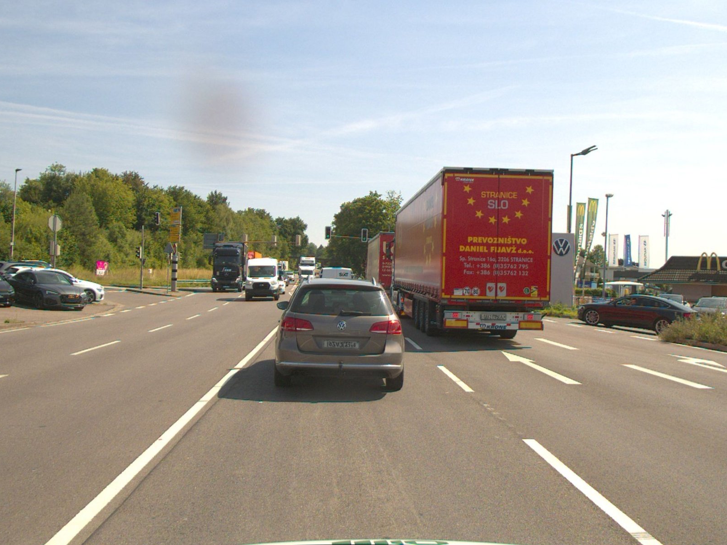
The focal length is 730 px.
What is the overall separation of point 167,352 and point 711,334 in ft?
41.7

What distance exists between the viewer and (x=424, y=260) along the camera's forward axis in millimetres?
20580

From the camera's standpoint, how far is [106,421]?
7.62m

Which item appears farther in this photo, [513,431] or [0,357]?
[0,357]

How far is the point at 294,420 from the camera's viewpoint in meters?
7.67

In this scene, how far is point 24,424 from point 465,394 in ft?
17.5

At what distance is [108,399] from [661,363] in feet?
33.6

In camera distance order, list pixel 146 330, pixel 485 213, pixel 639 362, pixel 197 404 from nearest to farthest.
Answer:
1. pixel 197 404
2. pixel 639 362
3. pixel 485 213
4. pixel 146 330

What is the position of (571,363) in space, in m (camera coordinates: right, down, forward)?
(3.91, 1.62, 13.82)

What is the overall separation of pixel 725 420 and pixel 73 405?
740 centimetres

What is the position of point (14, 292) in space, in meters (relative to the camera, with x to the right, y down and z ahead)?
(-13.90, 0.75, 28.99)

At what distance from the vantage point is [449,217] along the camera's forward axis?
16.6 meters

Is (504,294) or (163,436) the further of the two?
(504,294)

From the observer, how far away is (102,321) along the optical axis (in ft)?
82.2

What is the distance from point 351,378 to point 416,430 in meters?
1.79

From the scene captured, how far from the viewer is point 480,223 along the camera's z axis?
16842mm

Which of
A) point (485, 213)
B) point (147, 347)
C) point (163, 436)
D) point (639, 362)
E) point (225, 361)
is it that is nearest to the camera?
point (163, 436)

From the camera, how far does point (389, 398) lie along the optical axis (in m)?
9.24

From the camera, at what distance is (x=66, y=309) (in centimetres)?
2996

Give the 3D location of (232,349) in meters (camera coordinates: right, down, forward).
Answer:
(-2.67, 1.50, 14.91)

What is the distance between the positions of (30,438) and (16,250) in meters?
62.3

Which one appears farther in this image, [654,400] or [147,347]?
[147,347]

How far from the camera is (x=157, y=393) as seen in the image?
9.42 m
